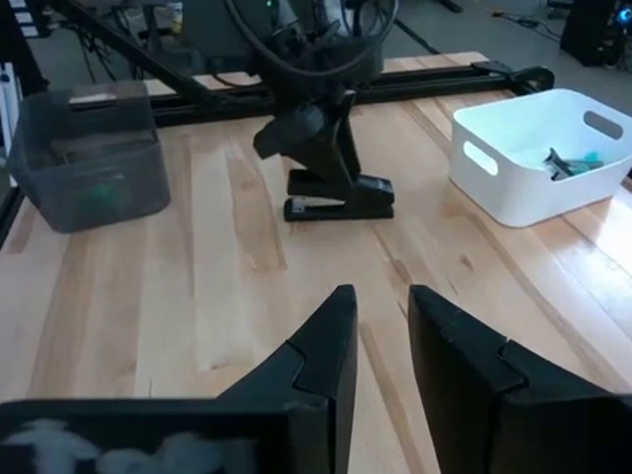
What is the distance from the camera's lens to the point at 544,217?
459 millimetres

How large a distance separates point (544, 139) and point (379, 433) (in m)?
0.45

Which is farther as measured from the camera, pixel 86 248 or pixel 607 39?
pixel 607 39

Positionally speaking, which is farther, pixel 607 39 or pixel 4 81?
pixel 607 39

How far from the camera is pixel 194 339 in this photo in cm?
37.1

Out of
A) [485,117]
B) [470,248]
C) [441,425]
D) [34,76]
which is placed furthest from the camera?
[34,76]

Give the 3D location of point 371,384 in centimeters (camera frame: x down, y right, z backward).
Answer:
(11.3, 4.3, -33.3)

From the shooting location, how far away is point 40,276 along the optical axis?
0.43 metres

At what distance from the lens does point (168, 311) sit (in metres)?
0.39

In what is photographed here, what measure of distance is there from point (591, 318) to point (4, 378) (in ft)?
1.59

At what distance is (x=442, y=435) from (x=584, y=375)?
0.32 metres

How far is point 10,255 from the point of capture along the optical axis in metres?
0.45

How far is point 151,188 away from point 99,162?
57 millimetres

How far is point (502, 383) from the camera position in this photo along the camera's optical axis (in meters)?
0.06

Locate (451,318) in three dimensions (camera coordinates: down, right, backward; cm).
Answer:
(1.6, 2.7, -8.4)

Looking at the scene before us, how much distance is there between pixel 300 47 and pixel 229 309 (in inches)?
8.87

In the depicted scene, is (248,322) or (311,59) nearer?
(311,59)

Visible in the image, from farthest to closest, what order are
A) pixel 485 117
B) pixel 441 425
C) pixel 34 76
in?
pixel 34 76
pixel 485 117
pixel 441 425

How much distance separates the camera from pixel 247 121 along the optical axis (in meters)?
0.66

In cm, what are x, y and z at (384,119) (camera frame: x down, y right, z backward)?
(-17.7, 10.5, -65.2)

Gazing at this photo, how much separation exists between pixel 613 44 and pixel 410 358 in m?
3.73

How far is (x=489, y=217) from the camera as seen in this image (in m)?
0.47

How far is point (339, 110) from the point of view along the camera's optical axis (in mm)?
363
